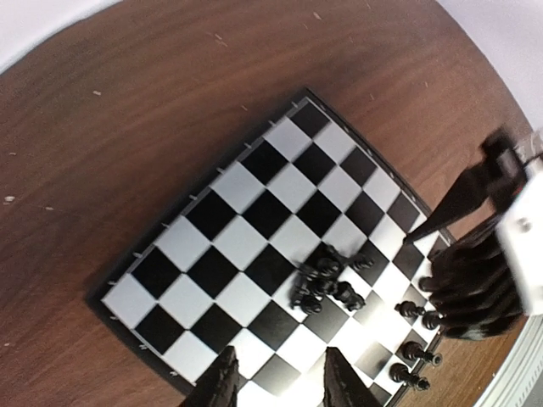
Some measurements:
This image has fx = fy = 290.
### how far to the black pawn located at column 411, row 351 from the fingertips
Use cm.
About 19.9 centimetres from the black pawn located at column 411, row 351.

### how far to the board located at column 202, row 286 from the fingertips
Use cm.
About 13.0 centimetres from the board.

